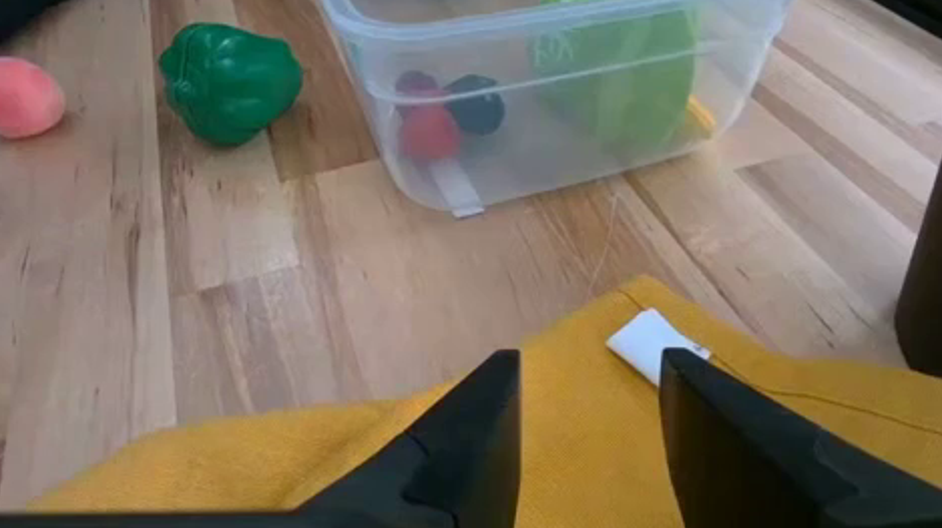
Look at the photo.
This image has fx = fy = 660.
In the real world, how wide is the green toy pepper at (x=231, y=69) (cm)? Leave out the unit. 5
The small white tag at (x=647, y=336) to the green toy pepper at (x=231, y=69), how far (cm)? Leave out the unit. 19
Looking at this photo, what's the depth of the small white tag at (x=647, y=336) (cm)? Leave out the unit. 19
